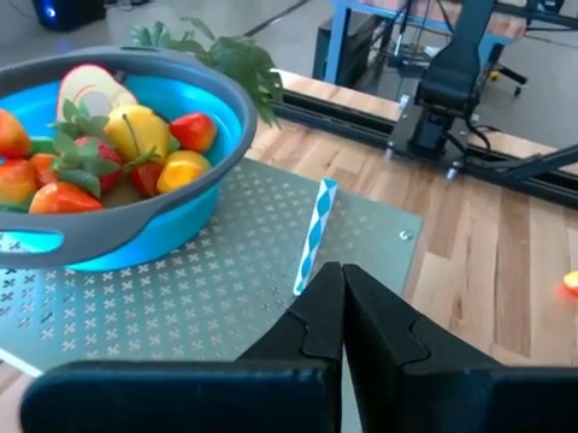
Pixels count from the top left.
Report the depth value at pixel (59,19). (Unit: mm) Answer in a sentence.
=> In this image, the depth of pixel (59,19) is roughly 3074 mm.
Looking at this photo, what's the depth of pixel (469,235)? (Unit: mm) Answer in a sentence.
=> In this image, the depth of pixel (469,235) is roughly 528 mm.
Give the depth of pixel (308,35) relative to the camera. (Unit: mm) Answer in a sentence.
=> Pixel (308,35) sits 3368 mm from the camera.
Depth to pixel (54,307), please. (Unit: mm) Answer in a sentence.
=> Looking through the camera, pixel (54,307) is about 240 mm away.
